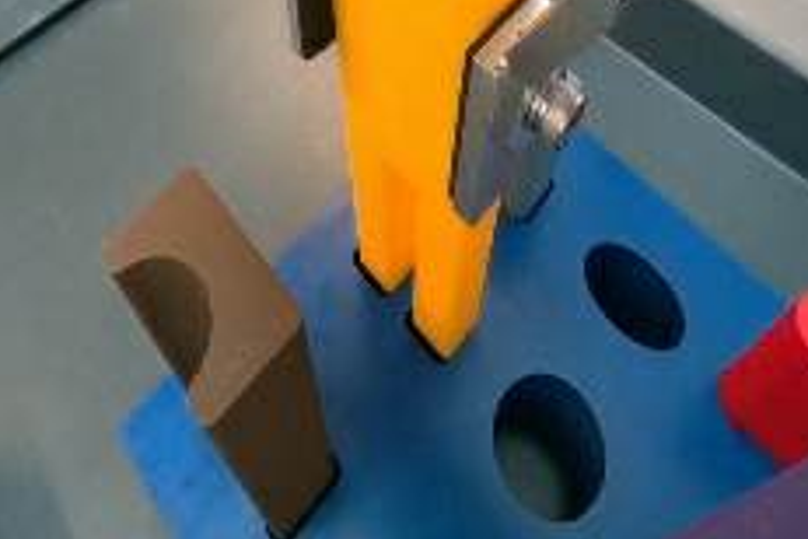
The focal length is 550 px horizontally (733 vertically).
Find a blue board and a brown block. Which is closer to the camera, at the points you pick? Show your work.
Blue board: pixel (348, 537), depth ~ 19.7 cm
Brown block: pixel (236, 390), depth ~ 11.7 cm
Depths: 11.7 < 19.7
Closer: brown block
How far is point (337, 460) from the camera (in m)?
0.209
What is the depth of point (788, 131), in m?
0.317
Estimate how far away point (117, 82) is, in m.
0.362
